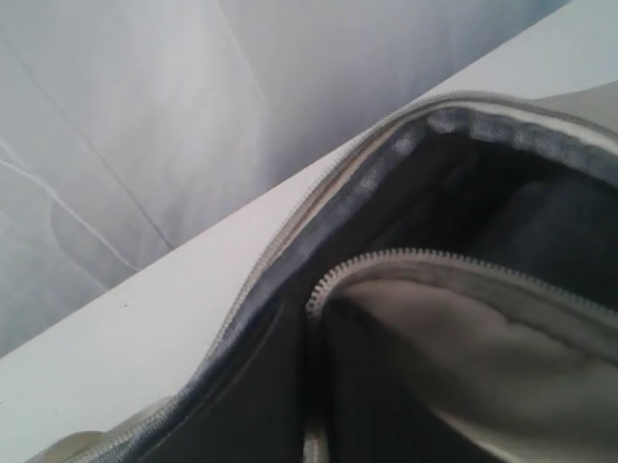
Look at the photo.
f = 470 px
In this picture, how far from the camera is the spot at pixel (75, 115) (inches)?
15.4 inches.

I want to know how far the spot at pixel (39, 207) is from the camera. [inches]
16.6 inches.

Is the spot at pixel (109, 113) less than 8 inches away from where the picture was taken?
No.

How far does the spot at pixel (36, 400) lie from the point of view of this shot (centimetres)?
37.8 centimetres.

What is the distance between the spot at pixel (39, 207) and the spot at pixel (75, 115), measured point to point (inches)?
3.7 inches.

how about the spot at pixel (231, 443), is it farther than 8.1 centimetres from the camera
No.

